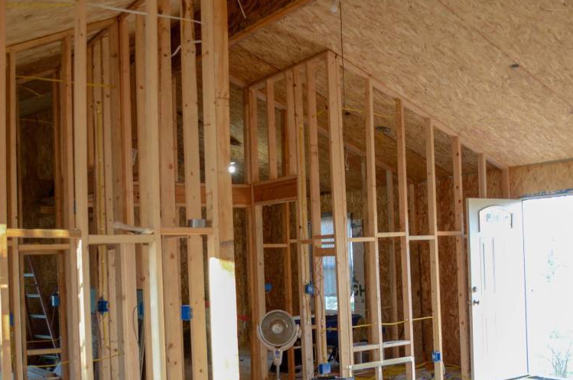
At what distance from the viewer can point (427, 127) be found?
29.4ft

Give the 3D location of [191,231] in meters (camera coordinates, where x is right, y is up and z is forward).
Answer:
(-0.66, -0.29, 5.00)

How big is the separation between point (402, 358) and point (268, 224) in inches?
249

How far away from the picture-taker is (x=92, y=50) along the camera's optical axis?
24.4ft

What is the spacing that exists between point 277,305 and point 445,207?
470 centimetres

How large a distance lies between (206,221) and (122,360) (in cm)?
235

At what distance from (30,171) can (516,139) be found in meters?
7.75

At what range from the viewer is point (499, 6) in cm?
639

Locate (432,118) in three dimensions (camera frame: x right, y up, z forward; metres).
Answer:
(1.87, 0.92, 8.98)

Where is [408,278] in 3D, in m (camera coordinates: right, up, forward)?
(1.54, -1.11, 8.72)

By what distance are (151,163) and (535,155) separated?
19.3 ft

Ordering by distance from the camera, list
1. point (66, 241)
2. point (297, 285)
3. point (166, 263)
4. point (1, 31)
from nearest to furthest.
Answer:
point (1, 31) < point (166, 263) < point (66, 241) < point (297, 285)

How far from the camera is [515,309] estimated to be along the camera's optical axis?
9148 mm

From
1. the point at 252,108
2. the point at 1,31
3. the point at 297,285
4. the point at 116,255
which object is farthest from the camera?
the point at 297,285

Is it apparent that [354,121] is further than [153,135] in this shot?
Yes

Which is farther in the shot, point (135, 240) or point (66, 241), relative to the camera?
point (66, 241)

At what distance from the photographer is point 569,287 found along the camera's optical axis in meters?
12.5

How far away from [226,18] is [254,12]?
2322 mm

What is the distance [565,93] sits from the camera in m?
7.35

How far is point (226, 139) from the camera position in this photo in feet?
17.2

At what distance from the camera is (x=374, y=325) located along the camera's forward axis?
28.4 ft

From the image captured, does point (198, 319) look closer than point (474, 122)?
Yes

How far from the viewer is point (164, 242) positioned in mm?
5687
